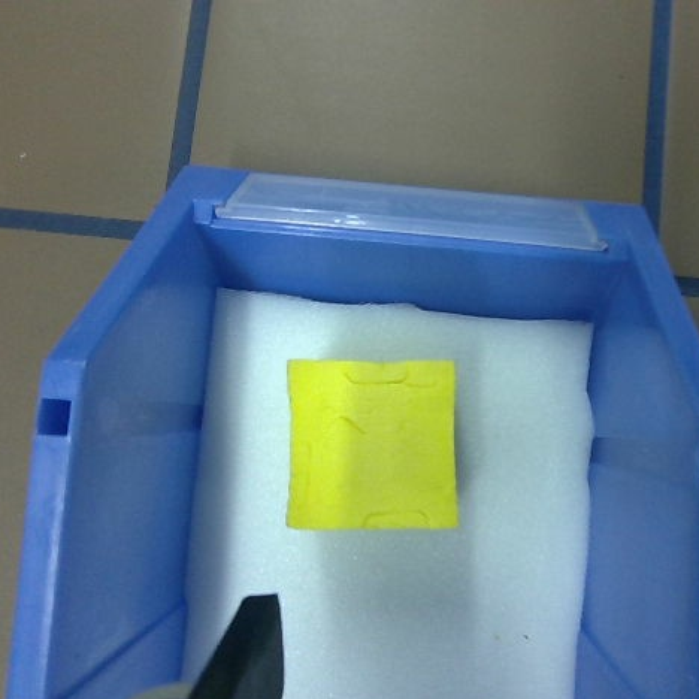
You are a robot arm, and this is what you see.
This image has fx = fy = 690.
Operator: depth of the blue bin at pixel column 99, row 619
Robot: That's 221 millimetres.
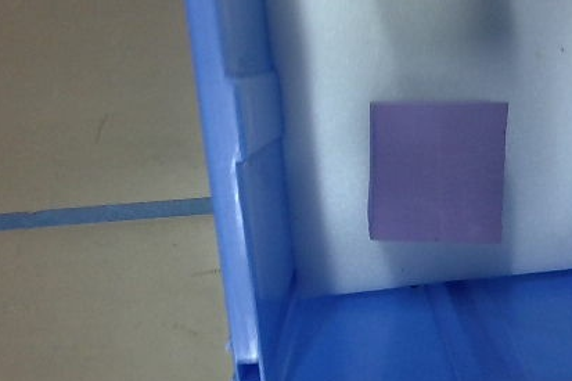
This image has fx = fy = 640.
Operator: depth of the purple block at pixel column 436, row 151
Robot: That's 278 millimetres.
